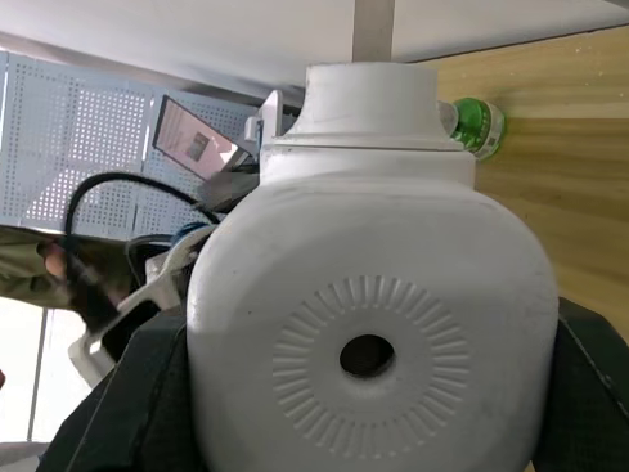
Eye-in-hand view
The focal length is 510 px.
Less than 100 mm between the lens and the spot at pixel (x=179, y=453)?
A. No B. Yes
B
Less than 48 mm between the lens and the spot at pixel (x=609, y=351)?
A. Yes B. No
B
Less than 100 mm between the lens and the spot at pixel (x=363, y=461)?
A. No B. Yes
B
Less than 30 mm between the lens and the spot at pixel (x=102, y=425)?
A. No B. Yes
A
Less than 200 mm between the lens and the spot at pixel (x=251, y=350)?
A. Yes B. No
A
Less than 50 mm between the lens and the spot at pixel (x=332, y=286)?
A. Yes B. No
B
